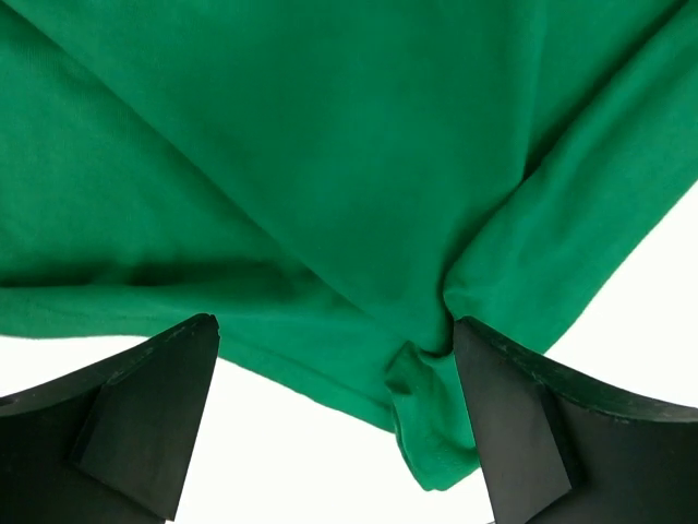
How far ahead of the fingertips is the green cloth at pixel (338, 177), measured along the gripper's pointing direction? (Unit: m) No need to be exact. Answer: 0.05 m
